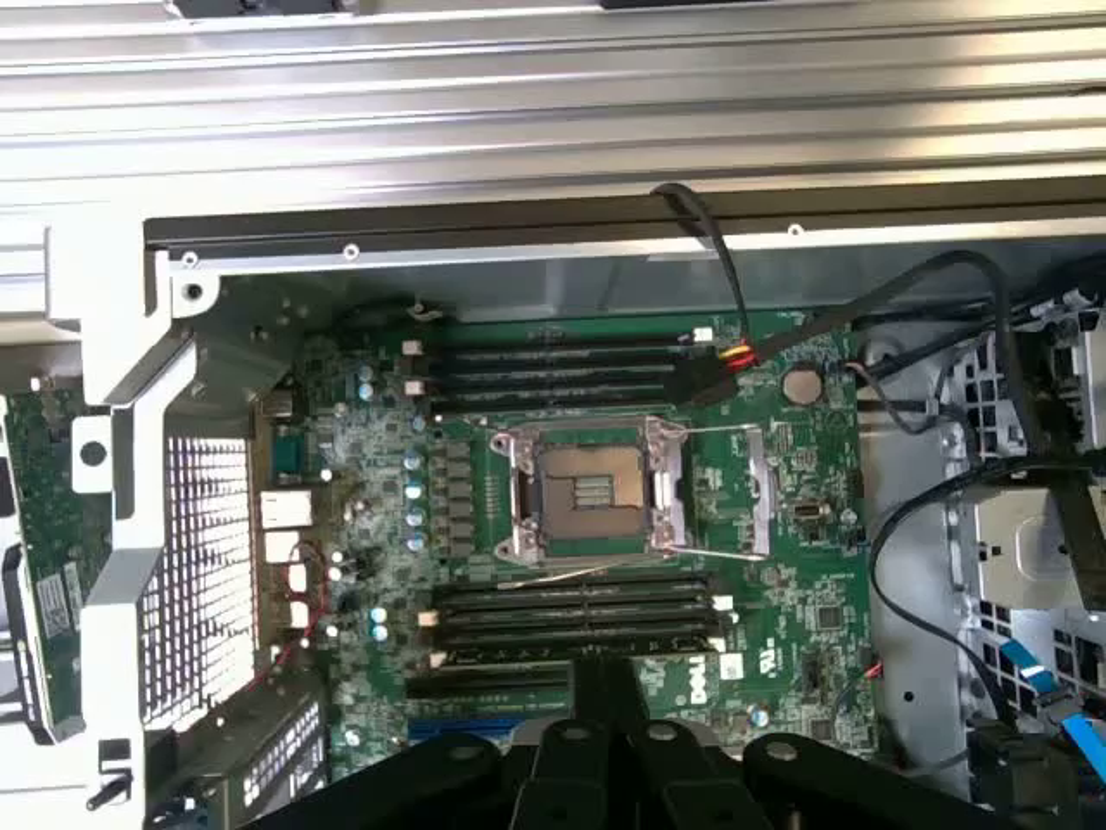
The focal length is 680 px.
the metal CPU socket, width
Roughly 84 millimeters

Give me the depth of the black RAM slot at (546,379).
Roughly 356 millimeters

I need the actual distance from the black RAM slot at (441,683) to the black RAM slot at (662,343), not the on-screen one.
Roughly 209 millimeters

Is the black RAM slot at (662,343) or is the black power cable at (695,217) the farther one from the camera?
The black RAM slot

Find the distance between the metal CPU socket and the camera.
Roughly 354 millimeters

